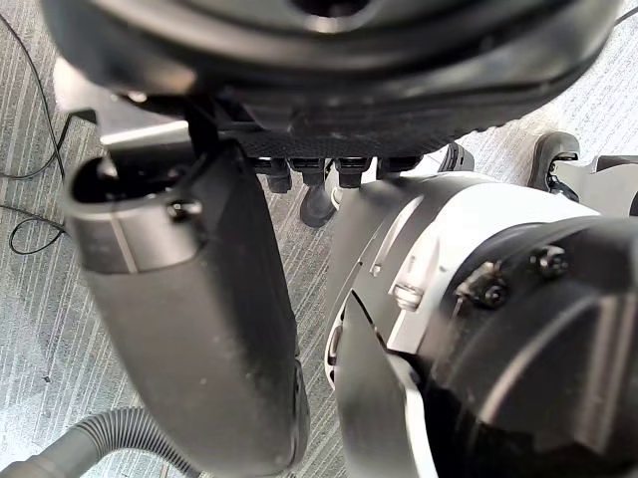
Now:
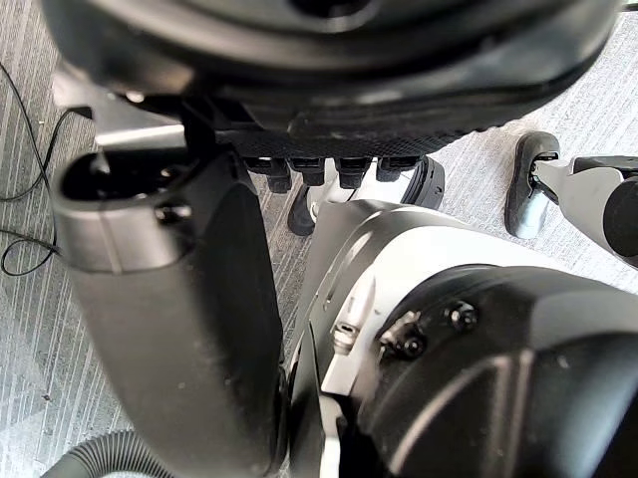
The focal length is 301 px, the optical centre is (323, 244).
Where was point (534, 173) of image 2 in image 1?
[553, 173]
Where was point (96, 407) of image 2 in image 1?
[96, 392]
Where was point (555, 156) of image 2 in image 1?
[575, 157]
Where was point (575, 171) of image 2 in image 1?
[598, 169]
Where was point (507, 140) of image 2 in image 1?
[526, 140]
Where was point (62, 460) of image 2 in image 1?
[67, 435]
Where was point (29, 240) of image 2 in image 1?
[39, 219]
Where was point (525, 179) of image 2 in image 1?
[543, 179]
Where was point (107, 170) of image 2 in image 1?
on the gripper
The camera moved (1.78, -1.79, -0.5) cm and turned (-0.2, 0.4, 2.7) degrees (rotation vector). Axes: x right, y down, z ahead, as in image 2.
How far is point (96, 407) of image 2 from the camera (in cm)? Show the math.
Same point in image 1: (96, 392)
Lens distortion: small
Without the rotation = (96, 392) rotated by (0.2, -0.4, -2.7) degrees = (100, 402)
Shift in y = 402 - 407 = -5 px, too small to triangulate
Depth ≈ 78.5 cm
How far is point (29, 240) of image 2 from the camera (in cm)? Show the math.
Same point in image 1: (39, 219)
Lens distortion: small
Without the rotation = (39, 219) rotated by (0.2, -0.4, -2.7) degrees = (34, 231)
Shift in y = 231 - 240 = -9 px, too small to triangulate
Depth ≈ 66.3 cm
